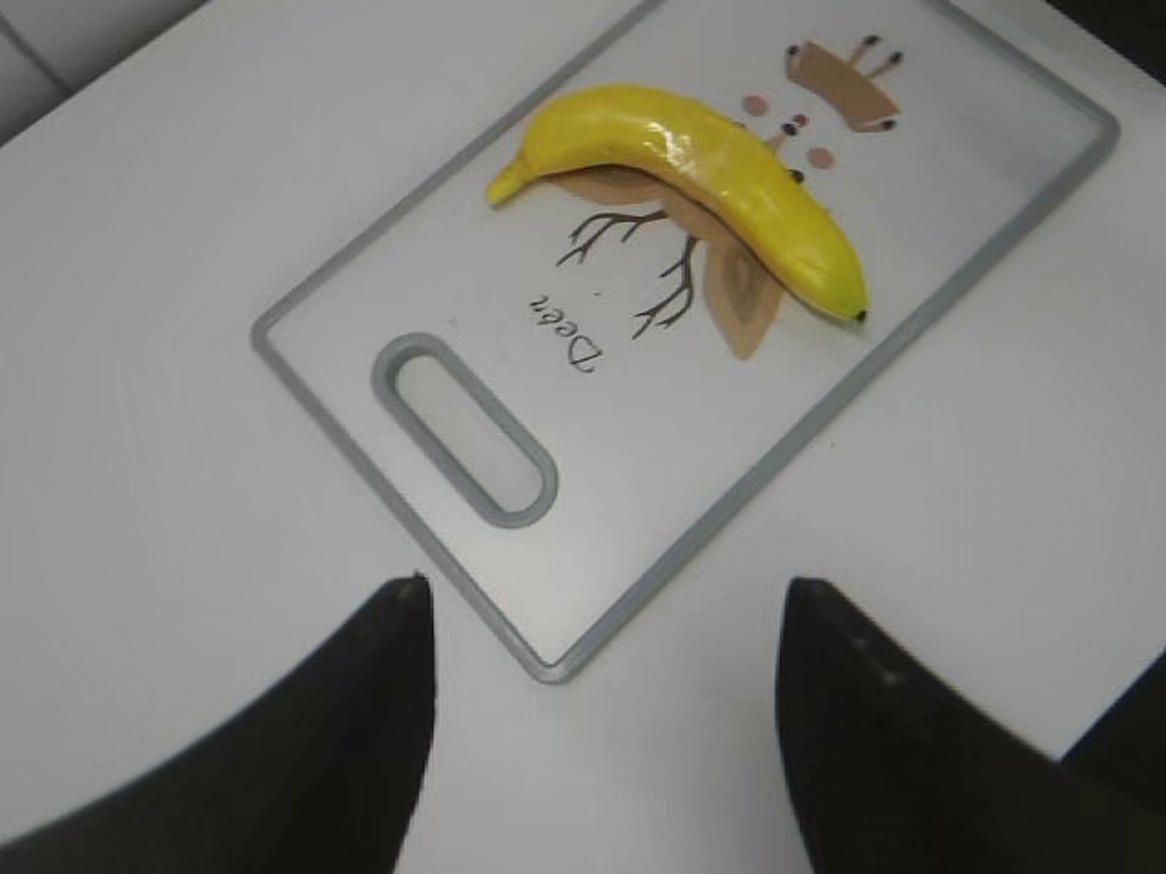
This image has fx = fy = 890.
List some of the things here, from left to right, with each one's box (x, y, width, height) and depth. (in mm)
- white cutting board: [255, 0, 862, 681], 396 mm
- yellow banana: [486, 84, 381, 236], 403 mm

